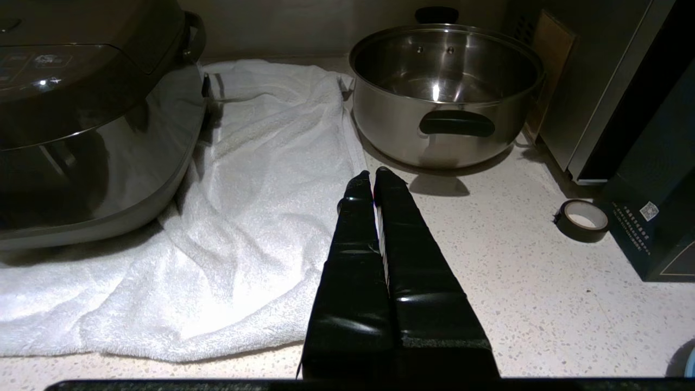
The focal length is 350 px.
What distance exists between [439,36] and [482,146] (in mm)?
236

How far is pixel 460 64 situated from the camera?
21.88 inches

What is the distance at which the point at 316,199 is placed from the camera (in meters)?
0.429

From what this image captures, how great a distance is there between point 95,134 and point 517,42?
52.3 centimetres

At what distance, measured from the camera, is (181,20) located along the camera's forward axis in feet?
1.401

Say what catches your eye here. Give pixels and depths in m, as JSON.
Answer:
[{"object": "steel pan", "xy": [446, 92], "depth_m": 0.560}, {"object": "dark box", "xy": [657, 217], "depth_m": 0.342}, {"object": "cooker", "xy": [92, 120], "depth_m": 0.277}]

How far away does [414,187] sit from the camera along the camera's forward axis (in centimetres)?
45.1

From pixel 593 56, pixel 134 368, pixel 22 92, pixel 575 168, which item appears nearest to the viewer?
pixel 22 92

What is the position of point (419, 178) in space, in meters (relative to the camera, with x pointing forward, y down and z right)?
(0.464, -0.029, 0.096)

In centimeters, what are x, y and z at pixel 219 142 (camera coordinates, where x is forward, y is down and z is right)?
(50.9, -8.4, -19.0)

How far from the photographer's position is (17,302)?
13.29 inches

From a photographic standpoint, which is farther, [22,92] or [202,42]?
[202,42]

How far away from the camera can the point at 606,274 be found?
0.365 m

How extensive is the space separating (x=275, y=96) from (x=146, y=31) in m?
0.260

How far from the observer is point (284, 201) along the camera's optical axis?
16.83 inches

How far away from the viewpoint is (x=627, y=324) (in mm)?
325

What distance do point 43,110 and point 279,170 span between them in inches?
9.97

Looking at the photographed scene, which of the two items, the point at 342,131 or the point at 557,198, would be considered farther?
the point at 342,131
